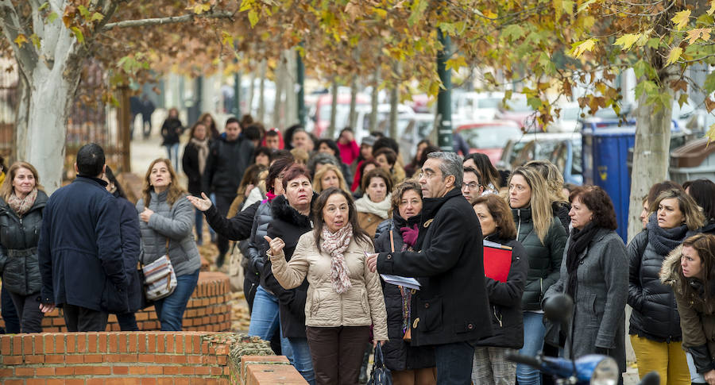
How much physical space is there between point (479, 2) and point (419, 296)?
26.4 feet

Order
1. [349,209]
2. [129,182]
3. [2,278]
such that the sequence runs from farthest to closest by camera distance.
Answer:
[129,182] > [2,278] > [349,209]

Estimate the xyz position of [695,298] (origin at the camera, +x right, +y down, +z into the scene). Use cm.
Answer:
(205, 64, 1228)

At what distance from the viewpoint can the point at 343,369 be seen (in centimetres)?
1316

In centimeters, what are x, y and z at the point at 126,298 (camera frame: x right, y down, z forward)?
(-168, 77, 1477)

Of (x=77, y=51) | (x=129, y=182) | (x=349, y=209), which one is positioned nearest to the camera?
(x=349, y=209)

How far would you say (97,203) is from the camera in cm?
1445

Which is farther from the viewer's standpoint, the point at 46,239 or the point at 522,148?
the point at 522,148

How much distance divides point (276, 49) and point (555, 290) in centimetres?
2491

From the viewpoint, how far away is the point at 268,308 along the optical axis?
15.0m

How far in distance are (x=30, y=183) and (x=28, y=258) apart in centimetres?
61

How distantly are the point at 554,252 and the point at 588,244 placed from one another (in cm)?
130

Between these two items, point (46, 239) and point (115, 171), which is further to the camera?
point (115, 171)

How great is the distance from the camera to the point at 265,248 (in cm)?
1433

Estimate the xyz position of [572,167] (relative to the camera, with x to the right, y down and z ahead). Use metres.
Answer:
(3.40, -0.39, 32.16)

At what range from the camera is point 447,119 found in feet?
76.8

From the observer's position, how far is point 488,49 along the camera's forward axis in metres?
22.0

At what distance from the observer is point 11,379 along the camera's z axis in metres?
13.4

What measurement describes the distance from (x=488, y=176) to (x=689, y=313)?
444 cm

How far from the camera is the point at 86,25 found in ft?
58.3

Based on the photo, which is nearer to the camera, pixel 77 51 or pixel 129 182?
pixel 77 51

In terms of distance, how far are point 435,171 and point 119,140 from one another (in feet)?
84.3

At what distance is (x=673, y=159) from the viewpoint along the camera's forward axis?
25219 millimetres
